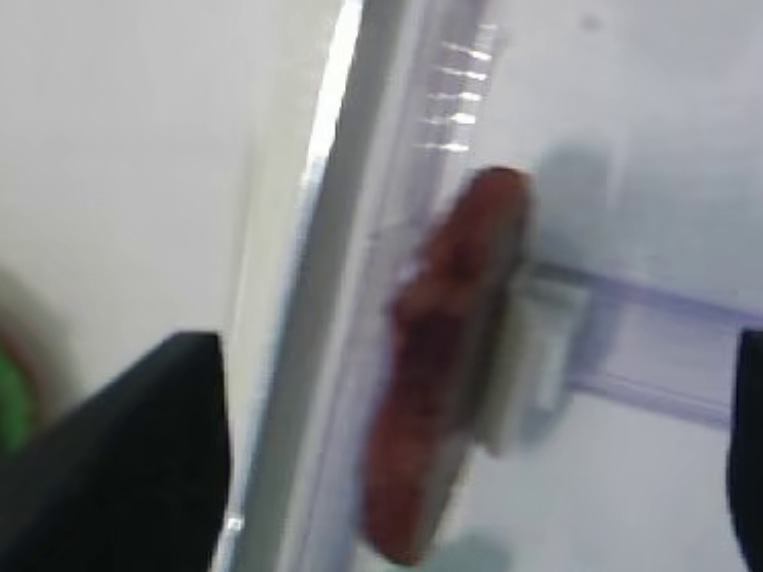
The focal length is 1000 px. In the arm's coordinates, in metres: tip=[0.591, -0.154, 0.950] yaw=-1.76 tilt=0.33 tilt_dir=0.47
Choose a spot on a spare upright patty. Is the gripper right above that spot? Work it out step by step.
Spare upright patty: pixel (445, 369)
Spot straight below the gripper: (594, 213)
Offset right in the picture ~ -0.022 m
Offset up in the picture ~ -0.018 m
Picture right, in the arm's axes = (cos(yaw), sin(yaw)) = (cos(-1.76), sin(-1.76)) = (-0.188, -0.982)
Picture up, in the arm's axes = (-sin(yaw), cos(yaw)) = (0.982, -0.188)
Move = offset right * picture right + offset up * picture up = -0.022 * (-0.188, -0.982) + (-0.018) * (0.982, -0.188) = (-0.014, 0.025) m
New position = tip + move = (0.591, -0.154) + (-0.014, 0.025) = (0.577, -0.129) m
Distance to move = sqrt((-0.014)**2 + 0.025**2) = 0.029 m
Lined up (within 0.02 m)? 0.029 >= 0.02, so no
